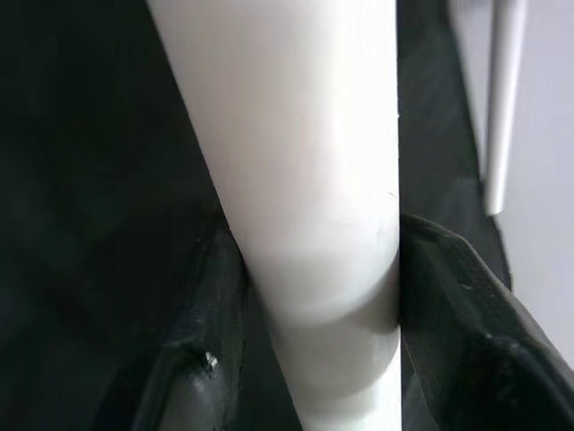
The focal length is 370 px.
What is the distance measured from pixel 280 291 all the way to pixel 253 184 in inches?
0.95

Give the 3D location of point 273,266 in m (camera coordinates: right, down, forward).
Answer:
(-0.003, 0.010, 0.072)

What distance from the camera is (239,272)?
73mm

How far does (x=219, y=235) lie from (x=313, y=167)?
0.026m

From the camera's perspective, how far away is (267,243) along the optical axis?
0.070 m

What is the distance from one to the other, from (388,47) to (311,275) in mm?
42

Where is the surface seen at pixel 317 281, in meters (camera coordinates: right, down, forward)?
(0.005, 0.013, 0.071)

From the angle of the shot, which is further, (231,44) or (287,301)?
(287,301)

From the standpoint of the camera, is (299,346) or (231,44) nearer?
(231,44)

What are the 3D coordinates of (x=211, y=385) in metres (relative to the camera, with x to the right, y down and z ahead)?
(-0.013, 0.028, 0.060)

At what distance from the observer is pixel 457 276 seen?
65 mm

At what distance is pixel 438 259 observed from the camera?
0.069m

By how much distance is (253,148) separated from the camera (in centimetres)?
6.1

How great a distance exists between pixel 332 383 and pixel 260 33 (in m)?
0.075

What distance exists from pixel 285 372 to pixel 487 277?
0.182 ft

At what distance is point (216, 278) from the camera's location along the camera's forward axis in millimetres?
66

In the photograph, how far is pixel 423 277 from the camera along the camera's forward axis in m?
0.071

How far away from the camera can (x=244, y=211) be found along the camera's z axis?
0.068 meters

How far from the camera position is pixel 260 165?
0.062 meters

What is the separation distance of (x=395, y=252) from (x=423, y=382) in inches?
1.00
